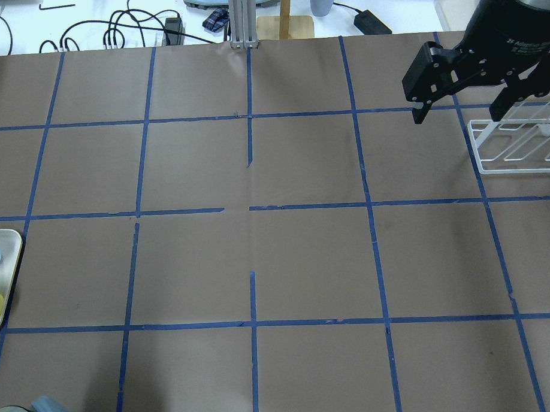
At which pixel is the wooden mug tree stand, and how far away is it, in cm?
(284, 26), 114.1 cm
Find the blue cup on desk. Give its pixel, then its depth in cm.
(320, 8), 117.6 cm
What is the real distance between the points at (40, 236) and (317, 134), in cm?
64.1
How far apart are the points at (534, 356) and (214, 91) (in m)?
0.850
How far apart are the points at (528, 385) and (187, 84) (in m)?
0.932
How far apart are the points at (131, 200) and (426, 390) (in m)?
0.676
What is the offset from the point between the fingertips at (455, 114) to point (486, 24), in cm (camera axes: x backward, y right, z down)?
13.0, -3.9, -4.8
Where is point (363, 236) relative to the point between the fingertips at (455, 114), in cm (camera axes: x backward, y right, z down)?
-34.6, -0.9, 16.3
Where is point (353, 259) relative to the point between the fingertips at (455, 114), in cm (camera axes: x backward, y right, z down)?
-32.9, -3.3, 20.7
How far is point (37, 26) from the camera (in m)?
1.260
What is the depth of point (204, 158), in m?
0.943
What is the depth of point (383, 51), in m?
1.039
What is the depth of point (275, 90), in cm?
100.6
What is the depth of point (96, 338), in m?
0.793
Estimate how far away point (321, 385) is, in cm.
73.6
